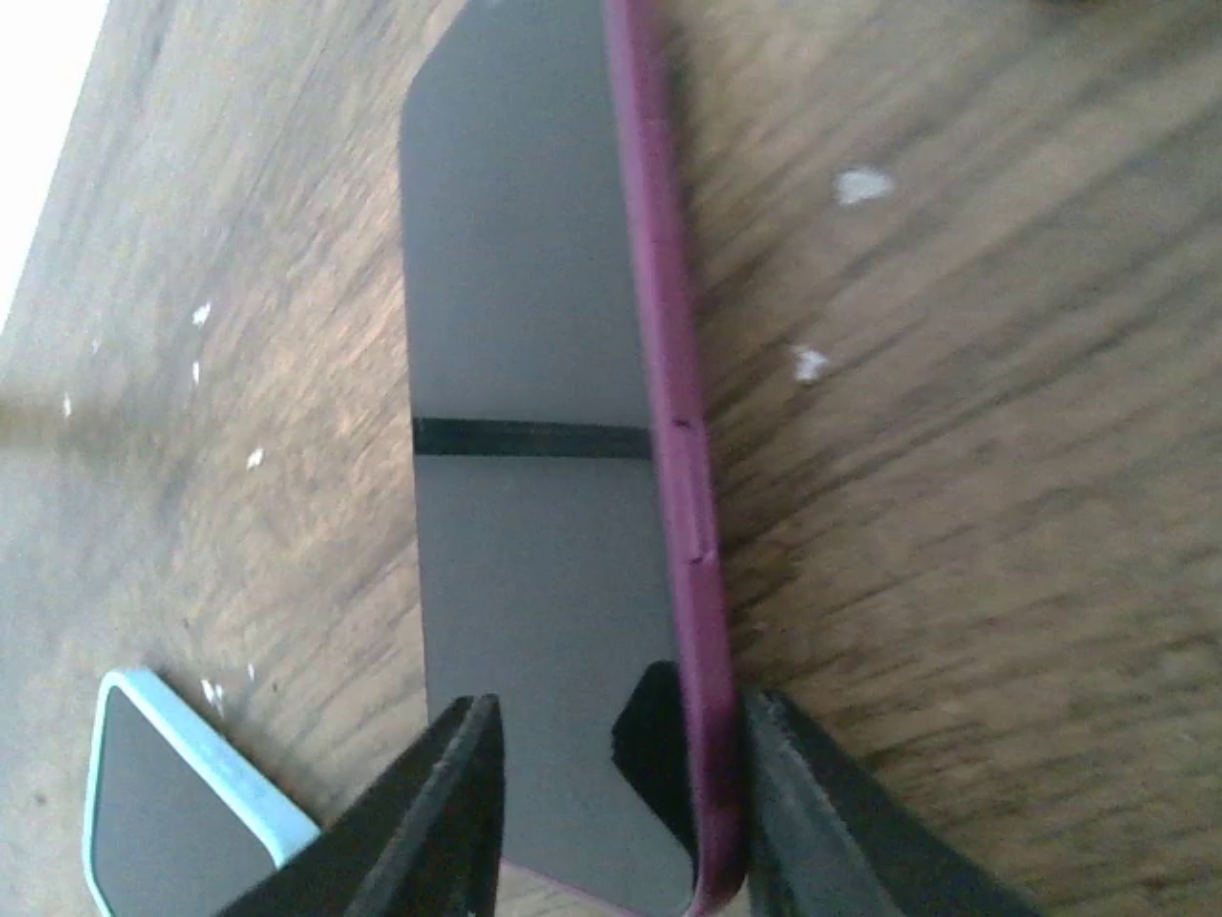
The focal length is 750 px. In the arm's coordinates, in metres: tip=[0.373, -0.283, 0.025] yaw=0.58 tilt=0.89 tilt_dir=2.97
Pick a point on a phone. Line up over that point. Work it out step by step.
Phone: pixel (566, 520)
Spot straight below the gripper: (649, 730)
Offset right in the picture ≈ -0.015 m
Offset up in the picture ≈ 0.028 m
Picture right, in the arm's axes = (cos(yaw), sin(yaw)) = (cos(0.58), sin(0.58)) = (0.836, 0.548)
Picture up, in the arm's axes = (-sin(yaw), cos(yaw)) = (-0.548, 0.836)
Move = offset right × picture right + offset up × picture up = -0.015 × (0.836, 0.548) + 0.028 × (-0.548, 0.836) = (-0.028, 0.015) m
Target = tip + move = (0.373, -0.283) + (-0.028, 0.015) = (0.345, -0.268) m
Length of the move = √((-0.028)² + 0.015²) = 0.032 m
Already lined up (within 0.02 m)? 0.032 ≥ 0.02, so no
